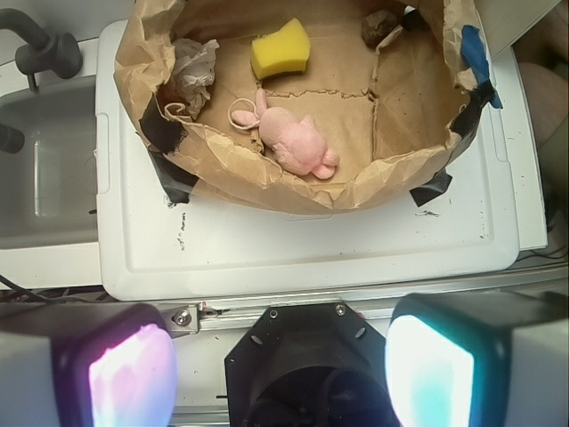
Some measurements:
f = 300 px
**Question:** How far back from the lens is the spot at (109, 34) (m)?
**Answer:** 0.297 m.

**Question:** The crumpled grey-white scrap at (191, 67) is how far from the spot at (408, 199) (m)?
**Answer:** 0.228 m.

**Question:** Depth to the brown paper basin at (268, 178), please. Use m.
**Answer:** 0.157 m.

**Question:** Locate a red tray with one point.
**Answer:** Not in view.

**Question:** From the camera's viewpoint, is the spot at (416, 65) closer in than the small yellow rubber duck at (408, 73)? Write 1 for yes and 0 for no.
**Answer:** No small yellow rubber duck in this image.

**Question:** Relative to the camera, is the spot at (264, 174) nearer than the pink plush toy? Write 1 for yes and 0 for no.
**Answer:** 1

